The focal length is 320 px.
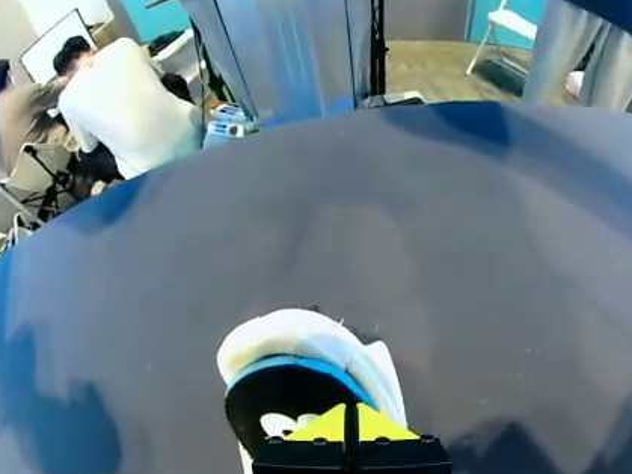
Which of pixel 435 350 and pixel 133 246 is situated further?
pixel 133 246

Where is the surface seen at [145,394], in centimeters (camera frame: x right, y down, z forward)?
(-14.9, 12.5, 21.9)

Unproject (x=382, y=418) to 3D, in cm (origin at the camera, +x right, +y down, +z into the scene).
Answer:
(2.0, 5.7, 8.8)

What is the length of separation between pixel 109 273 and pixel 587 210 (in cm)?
49.6

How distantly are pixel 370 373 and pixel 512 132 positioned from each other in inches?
12.56

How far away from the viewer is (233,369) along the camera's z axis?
0.343 ft

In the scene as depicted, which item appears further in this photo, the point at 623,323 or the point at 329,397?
the point at 623,323

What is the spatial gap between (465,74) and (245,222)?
1.886 m

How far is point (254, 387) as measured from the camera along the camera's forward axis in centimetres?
9.9

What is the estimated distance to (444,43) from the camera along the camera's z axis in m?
1.822

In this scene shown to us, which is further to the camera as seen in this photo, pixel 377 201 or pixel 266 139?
pixel 266 139

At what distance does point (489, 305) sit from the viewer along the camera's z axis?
20.7 centimetres

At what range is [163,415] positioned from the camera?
207 mm

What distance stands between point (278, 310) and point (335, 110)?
0.567 meters

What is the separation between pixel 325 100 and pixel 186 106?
2.714ft

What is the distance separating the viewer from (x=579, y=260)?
20.9 centimetres

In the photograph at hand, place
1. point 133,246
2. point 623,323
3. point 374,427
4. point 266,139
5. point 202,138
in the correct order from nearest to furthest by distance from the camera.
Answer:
point 374,427 < point 623,323 < point 133,246 < point 266,139 < point 202,138

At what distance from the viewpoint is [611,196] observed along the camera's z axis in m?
0.234

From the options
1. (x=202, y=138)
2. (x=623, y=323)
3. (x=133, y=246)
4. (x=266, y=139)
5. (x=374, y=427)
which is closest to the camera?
(x=374, y=427)

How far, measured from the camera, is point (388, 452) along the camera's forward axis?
69 millimetres

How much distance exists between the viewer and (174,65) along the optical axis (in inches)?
57.22

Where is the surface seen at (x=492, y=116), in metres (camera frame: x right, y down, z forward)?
(0.195, -0.146, 0.309)

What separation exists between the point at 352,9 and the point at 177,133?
87.8 centimetres
